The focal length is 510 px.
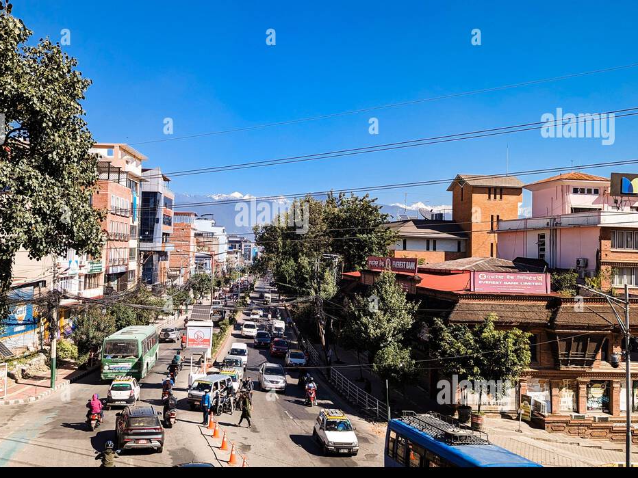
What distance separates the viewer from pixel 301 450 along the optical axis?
19782 millimetres

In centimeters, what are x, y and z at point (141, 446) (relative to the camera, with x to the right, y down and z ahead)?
(-613, 716, 1684)

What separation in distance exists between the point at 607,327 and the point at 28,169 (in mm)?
28950

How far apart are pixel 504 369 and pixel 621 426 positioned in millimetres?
8877

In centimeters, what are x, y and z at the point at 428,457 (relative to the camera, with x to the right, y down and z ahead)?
(289, 587, 1378)

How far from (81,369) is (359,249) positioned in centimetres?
2878

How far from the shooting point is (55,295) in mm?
27064

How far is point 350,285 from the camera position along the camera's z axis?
46.1 metres

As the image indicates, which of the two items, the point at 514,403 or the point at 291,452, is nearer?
the point at 291,452

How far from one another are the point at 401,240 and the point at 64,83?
49.5 m

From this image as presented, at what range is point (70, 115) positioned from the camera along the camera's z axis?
40.6ft

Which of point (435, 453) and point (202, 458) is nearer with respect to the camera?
point (435, 453)

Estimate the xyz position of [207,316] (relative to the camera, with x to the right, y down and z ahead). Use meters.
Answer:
(-9.93, 6.90, 43.89)

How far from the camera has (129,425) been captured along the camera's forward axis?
56.1 ft

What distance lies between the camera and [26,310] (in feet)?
112

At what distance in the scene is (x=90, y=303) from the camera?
3798cm

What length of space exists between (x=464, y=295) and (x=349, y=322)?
7.30 metres

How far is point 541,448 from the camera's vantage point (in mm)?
23504

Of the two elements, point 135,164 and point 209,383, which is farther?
point 135,164

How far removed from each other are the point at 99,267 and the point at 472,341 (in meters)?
32.5

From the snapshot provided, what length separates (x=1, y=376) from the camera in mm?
24521
